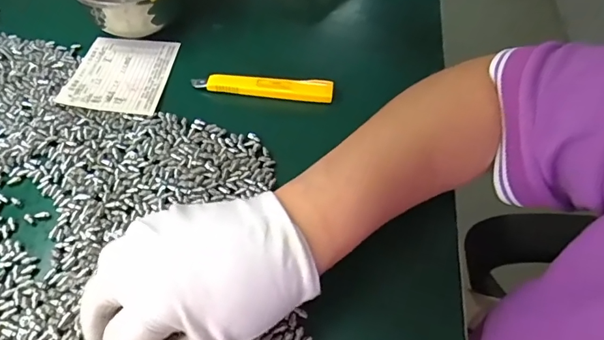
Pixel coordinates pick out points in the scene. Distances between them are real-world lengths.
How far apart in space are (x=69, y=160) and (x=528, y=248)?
0.444m

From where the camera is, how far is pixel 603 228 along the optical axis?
26.6cm

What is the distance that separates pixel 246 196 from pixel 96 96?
173 millimetres

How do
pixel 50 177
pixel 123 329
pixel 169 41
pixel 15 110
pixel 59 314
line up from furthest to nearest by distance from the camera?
1. pixel 169 41
2. pixel 15 110
3. pixel 50 177
4. pixel 59 314
5. pixel 123 329

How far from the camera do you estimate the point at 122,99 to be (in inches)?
14.91

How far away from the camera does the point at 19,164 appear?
0.333 m

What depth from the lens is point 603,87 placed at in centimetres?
26.1

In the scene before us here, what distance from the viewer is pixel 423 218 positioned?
339 millimetres

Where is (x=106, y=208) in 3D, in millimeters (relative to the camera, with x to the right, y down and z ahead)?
(-144, 28, 313)

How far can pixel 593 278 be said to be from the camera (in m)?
0.257

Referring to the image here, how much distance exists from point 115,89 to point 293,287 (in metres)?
0.264

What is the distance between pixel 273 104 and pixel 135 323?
0.238 metres

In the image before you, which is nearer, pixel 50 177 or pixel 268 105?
pixel 50 177

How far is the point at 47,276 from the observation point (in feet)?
0.931

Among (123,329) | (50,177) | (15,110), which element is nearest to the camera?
(123,329)

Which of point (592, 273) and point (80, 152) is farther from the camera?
point (80, 152)

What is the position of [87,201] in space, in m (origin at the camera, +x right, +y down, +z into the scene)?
(-0.160, 0.024, 0.314)

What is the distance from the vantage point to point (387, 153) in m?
0.292

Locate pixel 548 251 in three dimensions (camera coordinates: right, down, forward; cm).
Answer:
(23.3, 7.6, 46.9)

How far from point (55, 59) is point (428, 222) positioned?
1.223 ft

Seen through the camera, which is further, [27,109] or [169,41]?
[169,41]

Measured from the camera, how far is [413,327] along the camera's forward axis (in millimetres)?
313

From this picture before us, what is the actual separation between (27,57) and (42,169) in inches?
5.70
